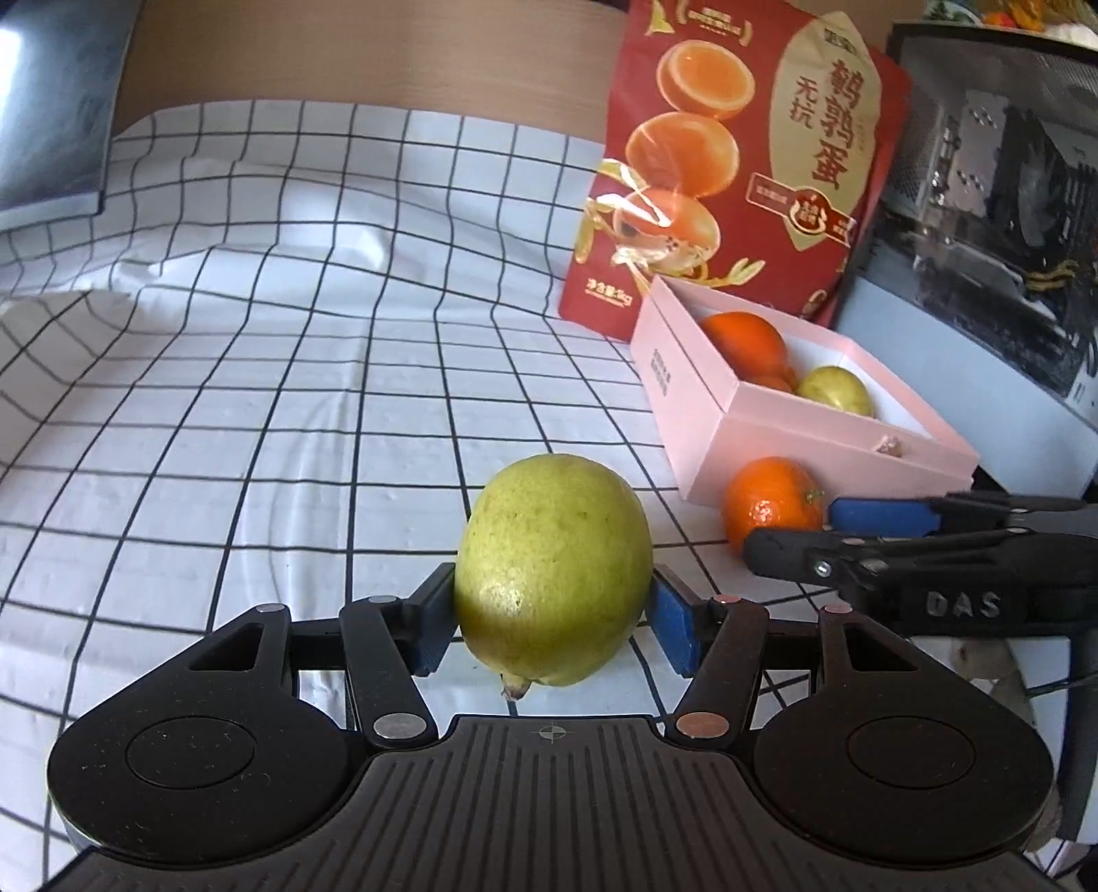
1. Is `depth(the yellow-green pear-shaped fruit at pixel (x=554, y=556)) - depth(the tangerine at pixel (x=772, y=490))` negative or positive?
negative
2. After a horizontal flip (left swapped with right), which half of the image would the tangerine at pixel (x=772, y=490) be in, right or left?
left
